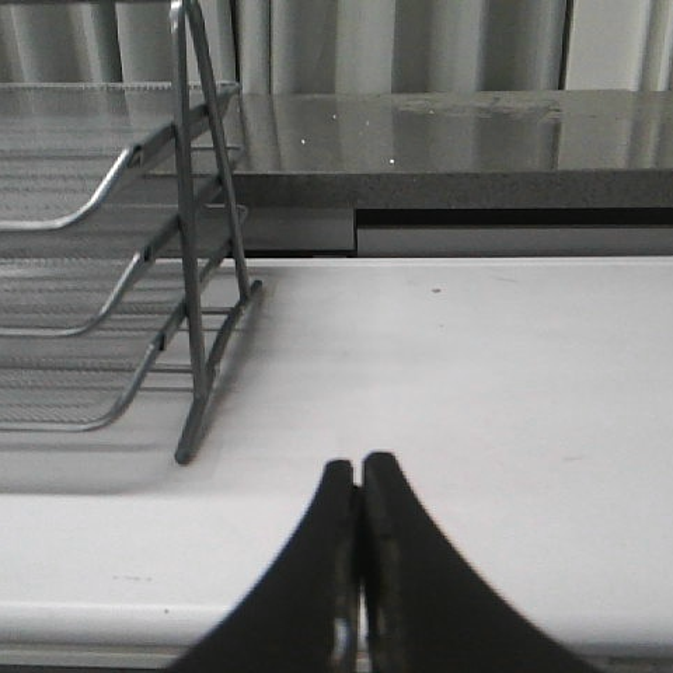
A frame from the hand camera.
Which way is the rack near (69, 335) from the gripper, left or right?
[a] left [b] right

a

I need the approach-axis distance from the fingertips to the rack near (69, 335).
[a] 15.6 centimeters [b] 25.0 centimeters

b

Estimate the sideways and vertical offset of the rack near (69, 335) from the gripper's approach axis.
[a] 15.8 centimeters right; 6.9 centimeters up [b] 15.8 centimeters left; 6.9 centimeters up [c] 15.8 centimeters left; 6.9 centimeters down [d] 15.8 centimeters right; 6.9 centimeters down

c

